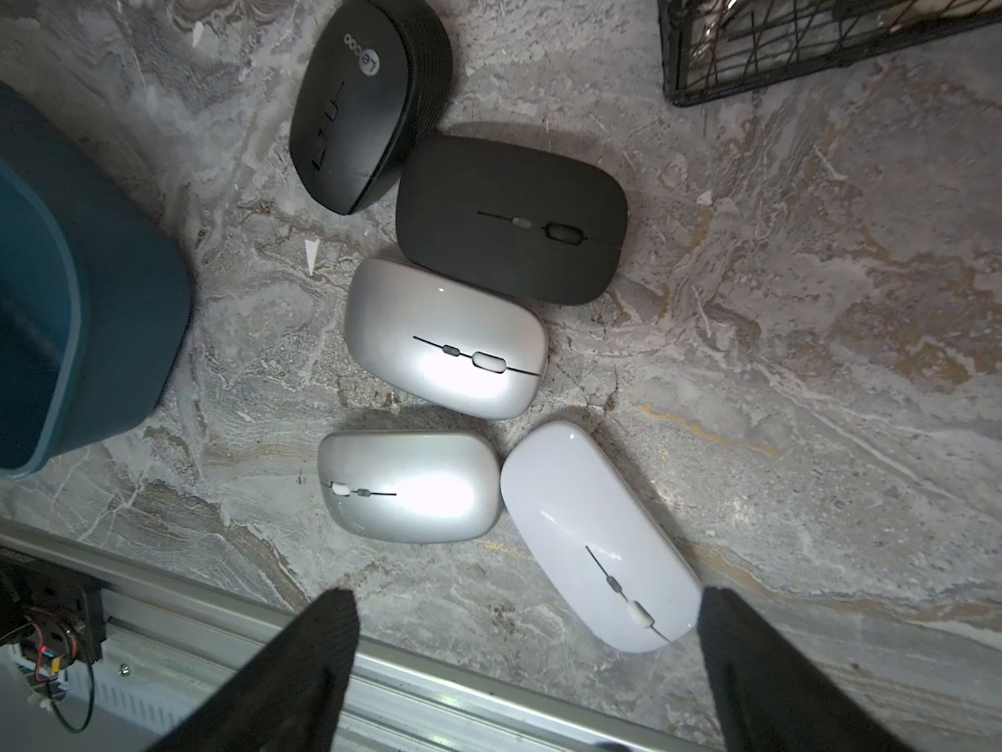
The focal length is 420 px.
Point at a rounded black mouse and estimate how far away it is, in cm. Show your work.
Pixel: (368, 104)
Edge pixels: (306, 70), (430, 131)
Span in the image = √((430 - 306)² + (131 - 70)²) = 138 px
Physical span ≈ 6.1 cm
Distance = focal length × physical span / span in the image = 420 × 6.1 / 138 = 18.6 cm
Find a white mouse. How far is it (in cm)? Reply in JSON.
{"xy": [595, 533], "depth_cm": 19.7}
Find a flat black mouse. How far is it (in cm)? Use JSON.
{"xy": [510, 218], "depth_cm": 18.4}
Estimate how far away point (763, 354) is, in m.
0.181
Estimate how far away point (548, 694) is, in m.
0.237
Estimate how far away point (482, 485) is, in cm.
21.6
